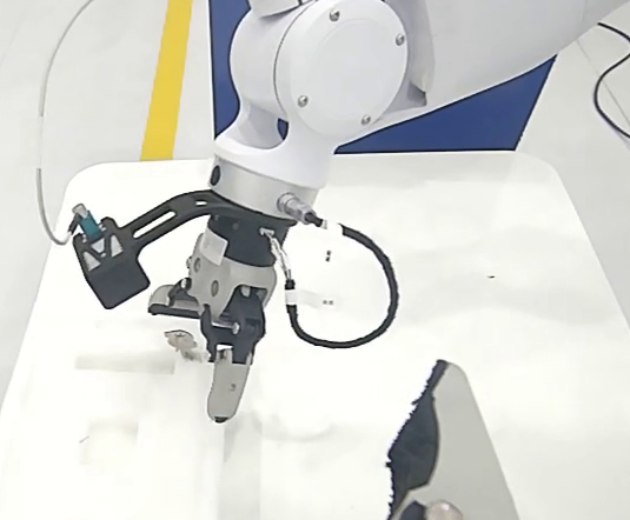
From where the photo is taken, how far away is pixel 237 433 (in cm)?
50.2

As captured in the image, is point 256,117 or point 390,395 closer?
point 256,117

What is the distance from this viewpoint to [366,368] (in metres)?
0.567

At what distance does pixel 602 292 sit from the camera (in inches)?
25.91

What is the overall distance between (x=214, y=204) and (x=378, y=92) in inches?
4.46

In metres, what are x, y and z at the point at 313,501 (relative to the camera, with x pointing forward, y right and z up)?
(0.469, 0.003, -0.200)

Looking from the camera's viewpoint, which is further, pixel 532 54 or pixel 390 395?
pixel 390 395

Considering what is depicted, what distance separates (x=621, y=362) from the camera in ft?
1.975

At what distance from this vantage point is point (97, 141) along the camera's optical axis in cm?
171.6

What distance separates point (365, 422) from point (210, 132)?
140.9cm

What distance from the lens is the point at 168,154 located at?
1692mm

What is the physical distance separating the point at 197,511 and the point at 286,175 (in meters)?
0.257

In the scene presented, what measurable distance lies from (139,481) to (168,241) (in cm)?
30.8

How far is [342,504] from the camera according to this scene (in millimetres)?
472

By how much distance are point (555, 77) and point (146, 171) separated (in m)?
1.701

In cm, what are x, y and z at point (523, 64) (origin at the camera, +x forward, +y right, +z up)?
(39.4, 11.9, 11.4)

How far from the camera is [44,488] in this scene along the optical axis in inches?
16.16

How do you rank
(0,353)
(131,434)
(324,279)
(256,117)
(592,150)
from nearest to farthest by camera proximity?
1. (256,117)
2. (131,434)
3. (324,279)
4. (0,353)
5. (592,150)

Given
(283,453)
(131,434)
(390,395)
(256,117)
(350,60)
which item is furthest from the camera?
(390,395)

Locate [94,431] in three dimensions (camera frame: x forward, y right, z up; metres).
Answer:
(0.454, -0.186, -0.148)

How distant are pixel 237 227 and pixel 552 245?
429mm

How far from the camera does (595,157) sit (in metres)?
1.819

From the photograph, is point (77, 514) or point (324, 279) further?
point (324, 279)
